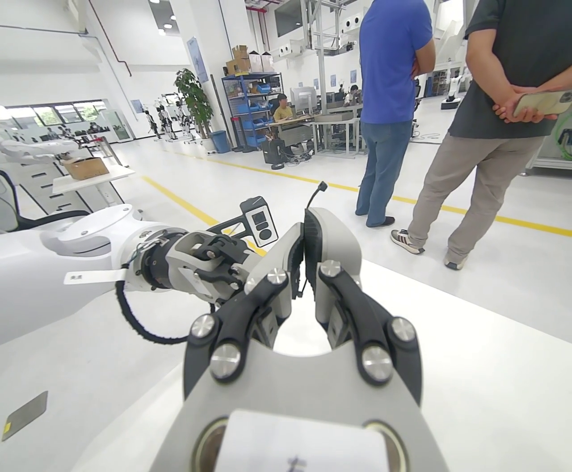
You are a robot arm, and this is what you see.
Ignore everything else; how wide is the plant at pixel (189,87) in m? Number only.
0.52
